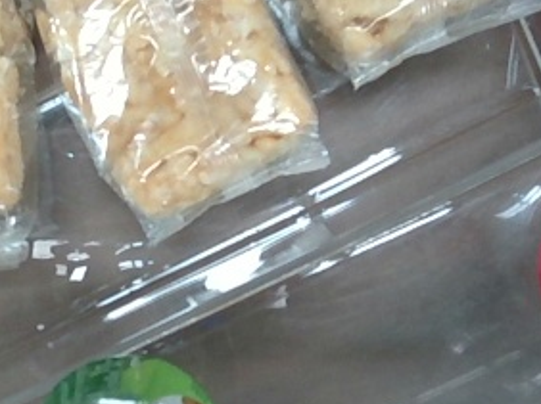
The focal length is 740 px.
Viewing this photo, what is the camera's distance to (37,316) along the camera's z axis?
0.911 ft

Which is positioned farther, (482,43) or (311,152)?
(482,43)

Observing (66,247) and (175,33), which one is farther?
(66,247)

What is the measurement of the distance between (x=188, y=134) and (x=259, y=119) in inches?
0.89

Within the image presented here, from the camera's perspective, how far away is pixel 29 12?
0.843ft

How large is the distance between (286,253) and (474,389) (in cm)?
9.4

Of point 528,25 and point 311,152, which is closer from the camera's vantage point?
point 311,152

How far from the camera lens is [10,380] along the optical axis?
270 mm

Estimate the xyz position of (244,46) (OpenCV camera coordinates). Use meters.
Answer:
(-0.009, -0.047, 0.234)

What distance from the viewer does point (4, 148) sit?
22.4 cm

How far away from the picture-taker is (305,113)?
23.2 centimetres

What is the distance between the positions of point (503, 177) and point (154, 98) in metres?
0.106

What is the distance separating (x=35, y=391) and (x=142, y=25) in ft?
0.393

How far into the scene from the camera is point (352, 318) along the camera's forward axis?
0.965 ft

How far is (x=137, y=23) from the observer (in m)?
0.240

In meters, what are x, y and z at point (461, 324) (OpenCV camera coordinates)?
(0.073, 0.048, 0.298)

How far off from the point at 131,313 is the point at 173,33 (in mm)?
109

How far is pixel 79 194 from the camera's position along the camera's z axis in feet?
0.905

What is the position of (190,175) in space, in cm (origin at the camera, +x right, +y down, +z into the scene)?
(-2.5, -0.8, 23.3)

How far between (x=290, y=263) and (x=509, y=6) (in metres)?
0.111

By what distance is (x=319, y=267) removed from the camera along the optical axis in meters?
0.261
